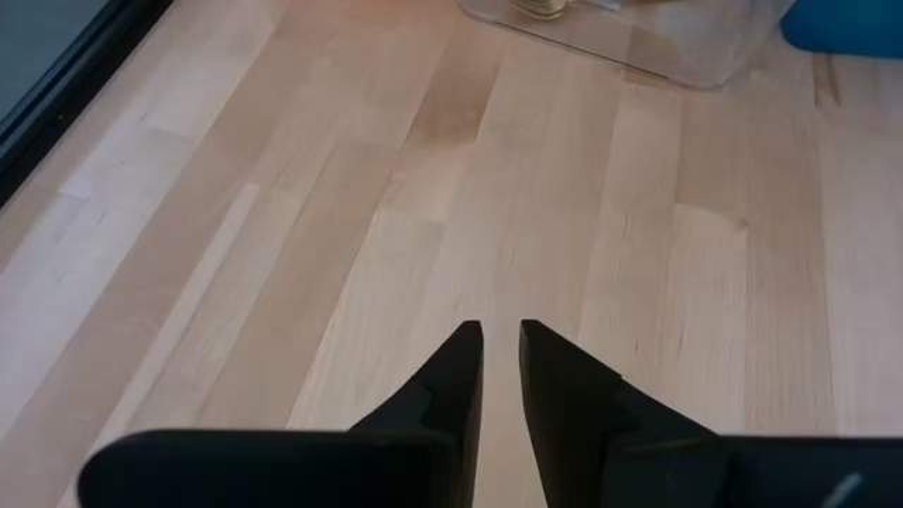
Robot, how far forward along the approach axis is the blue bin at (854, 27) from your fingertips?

271 millimeters

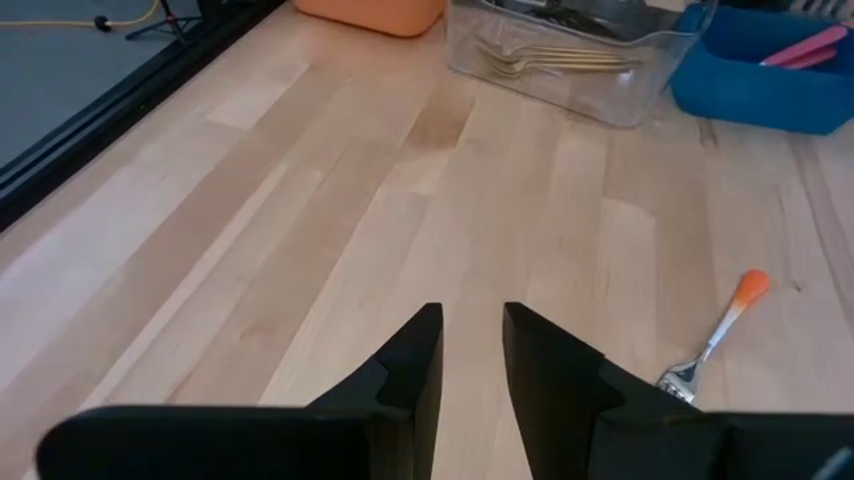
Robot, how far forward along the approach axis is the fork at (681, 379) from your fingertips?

138 millimeters

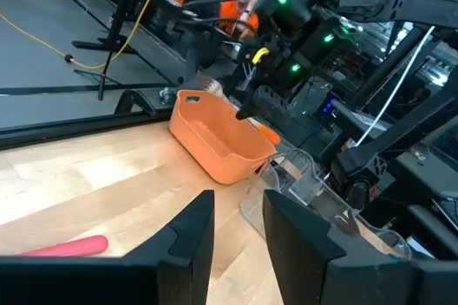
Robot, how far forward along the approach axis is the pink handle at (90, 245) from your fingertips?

151 millimeters

